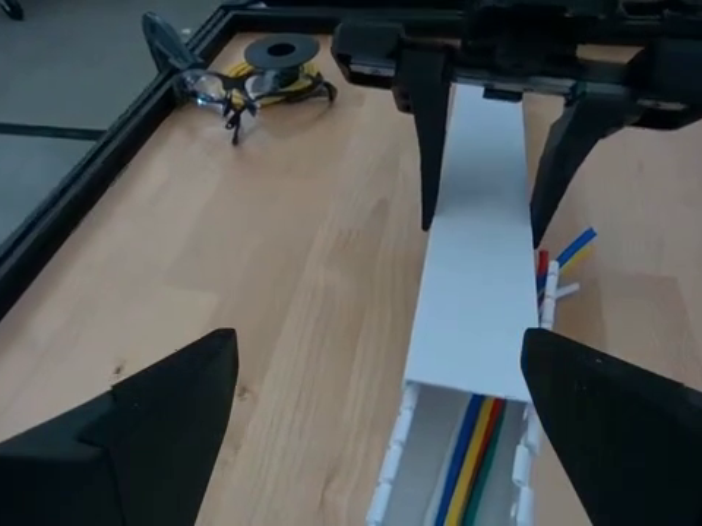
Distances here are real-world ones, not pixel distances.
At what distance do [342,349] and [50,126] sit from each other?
2.020 metres

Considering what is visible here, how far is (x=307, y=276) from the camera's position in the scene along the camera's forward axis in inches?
11.23

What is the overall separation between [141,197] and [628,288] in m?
0.324

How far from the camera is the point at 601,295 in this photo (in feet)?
0.874

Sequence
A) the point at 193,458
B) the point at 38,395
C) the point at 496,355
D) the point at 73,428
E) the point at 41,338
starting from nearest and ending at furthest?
the point at 73,428, the point at 193,458, the point at 496,355, the point at 38,395, the point at 41,338

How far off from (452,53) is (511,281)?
118 mm

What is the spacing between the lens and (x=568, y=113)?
23.1cm

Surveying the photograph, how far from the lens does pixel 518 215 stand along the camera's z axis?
239 millimetres

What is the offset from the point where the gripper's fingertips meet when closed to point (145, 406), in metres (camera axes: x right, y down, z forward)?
(-0.038, 0.001, -0.042)

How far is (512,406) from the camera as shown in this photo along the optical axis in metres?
0.224

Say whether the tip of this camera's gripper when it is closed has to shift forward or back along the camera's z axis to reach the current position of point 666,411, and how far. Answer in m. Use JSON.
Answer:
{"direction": "back", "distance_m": 0.042}

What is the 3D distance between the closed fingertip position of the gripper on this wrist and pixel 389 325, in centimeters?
15.2

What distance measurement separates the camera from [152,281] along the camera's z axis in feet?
0.948

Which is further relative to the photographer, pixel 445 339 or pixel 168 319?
pixel 168 319

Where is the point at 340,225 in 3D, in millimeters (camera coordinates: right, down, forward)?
(-7, -24, 313)

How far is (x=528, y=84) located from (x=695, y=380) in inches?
6.56

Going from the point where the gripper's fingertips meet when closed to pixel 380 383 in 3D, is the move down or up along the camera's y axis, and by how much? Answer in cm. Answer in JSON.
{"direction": "down", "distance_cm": 4.0}

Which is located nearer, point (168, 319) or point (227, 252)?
point (168, 319)

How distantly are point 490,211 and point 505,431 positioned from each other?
10.7cm

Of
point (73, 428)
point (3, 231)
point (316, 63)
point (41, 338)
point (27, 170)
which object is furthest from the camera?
point (27, 170)

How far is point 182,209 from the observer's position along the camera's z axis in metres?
0.331

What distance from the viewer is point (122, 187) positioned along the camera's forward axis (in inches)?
13.88

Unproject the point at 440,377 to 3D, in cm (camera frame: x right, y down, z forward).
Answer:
(3.3, 4.2, 17.4)

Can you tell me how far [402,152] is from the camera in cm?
36.2

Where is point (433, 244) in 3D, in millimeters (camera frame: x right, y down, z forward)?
(39, -9, 224)

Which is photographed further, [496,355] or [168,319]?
[168,319]
